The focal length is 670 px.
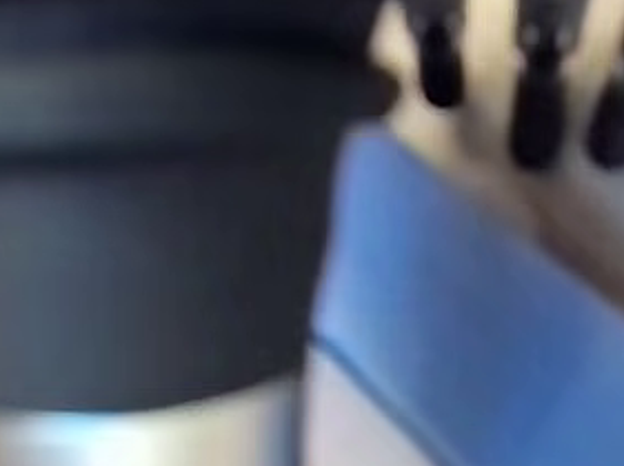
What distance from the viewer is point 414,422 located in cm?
12.5

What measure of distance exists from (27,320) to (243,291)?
0.052 ft

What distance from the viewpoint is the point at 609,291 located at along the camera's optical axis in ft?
0.606

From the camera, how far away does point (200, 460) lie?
0.178 ft

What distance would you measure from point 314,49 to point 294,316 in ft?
0.071

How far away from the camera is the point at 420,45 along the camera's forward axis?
144mm

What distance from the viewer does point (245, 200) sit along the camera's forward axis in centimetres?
5.4

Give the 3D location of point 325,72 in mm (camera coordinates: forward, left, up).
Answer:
(57, -1, 13)

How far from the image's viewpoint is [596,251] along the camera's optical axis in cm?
18.2

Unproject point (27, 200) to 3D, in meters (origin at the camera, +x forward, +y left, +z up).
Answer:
(0.052, 0.019, 0.002)

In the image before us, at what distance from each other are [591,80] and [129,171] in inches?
5.40

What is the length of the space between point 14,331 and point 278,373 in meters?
0.020

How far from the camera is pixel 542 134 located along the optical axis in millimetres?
155

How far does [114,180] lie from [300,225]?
14mm

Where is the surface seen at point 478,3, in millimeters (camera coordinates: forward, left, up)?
(174, -43, 60)

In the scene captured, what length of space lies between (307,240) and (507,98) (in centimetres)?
14.2

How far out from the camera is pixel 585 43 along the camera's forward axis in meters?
0.153

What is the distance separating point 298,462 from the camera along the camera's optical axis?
2.61 inches
